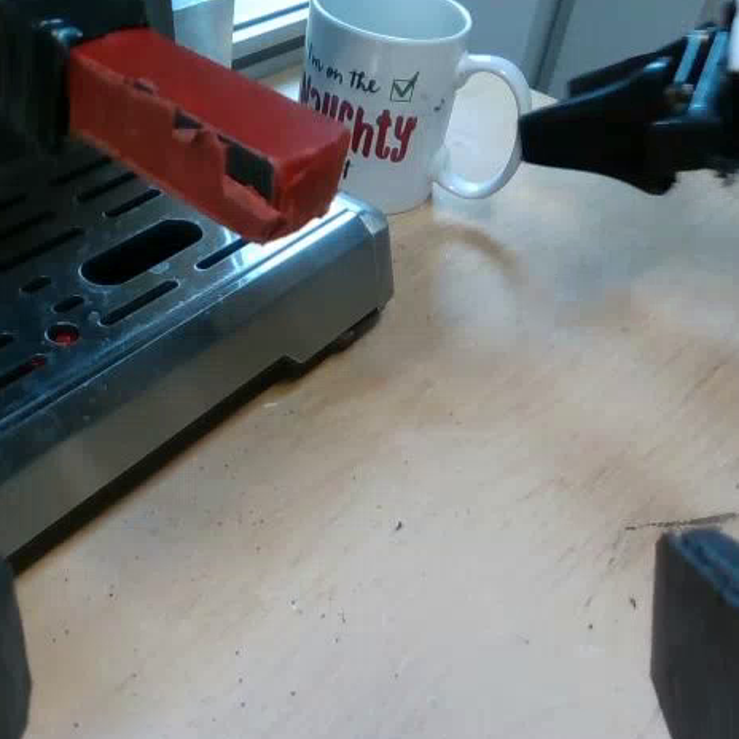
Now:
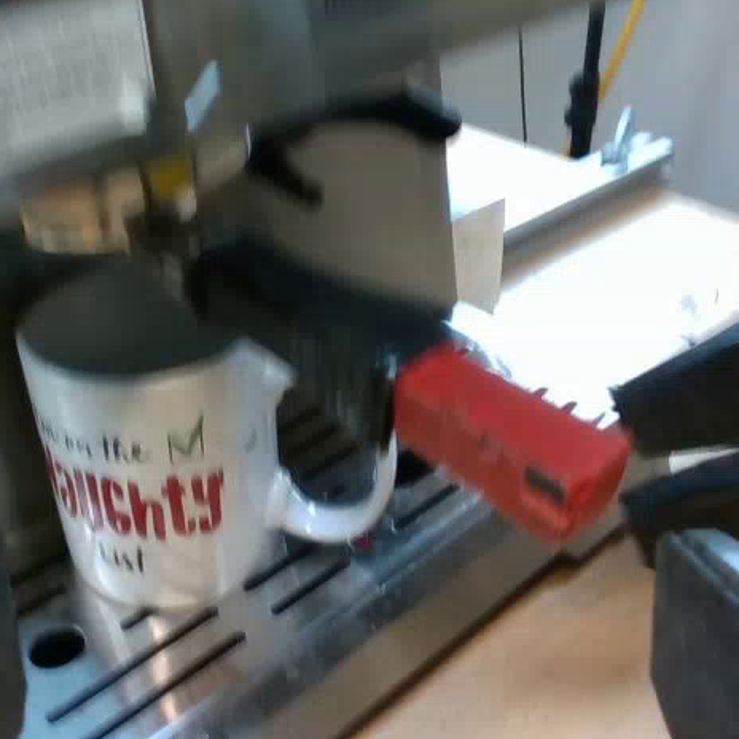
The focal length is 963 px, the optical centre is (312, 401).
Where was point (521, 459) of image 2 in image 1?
[223, 138]
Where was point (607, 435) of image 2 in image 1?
[324, 120]
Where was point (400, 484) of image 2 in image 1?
[110, 283]
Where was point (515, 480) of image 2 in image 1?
[215, 163]
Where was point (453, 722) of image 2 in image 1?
[165, 529]
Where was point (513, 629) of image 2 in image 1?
[232, 437]
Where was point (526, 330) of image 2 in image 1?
hidden
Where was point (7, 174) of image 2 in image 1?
out of view
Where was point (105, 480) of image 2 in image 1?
out of view
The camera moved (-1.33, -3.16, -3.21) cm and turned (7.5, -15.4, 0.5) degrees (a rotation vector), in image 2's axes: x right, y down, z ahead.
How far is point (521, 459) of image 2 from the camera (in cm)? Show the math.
In image 1: (223, 138)
Lens distortion: small
Corrected for the turn = (223, 138) rotated by (-7.5, 15.4, -0.5) degrees = (481, 268)
Parallax in y = 268 - 459 = -191 px
Pixels from centre = 268 - 401 = -133 px
Depth = (focal length × move down - pixels from centre × move ahead) / parallax = (963 × (-3.16) - (-133) × (-3.21)) / (-191) = (-3043.08 - 426.93) / (-191) = -3470.01 / (-191) = 18.2 cm
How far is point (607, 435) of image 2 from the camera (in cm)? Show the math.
In image 1: (324, 120)
Lens distortion: small
Corrected for the turn = (324, 120) rotated by (-7.5, 15.4, -0.5) degrees = (584, 244)
Parallax in y = 244 - 435 = -191 px
Pixels from centre = 244 - 401 = -157 px
Depth = (focal length × move down - pixels from centre × move ahead) / parallax = (963 × (-3.16) - (-157) × (-3.21)) / (-191) = (-3043.08 - 503.97) / (-191) = -3547.05 / (-191) = 18.6 cm
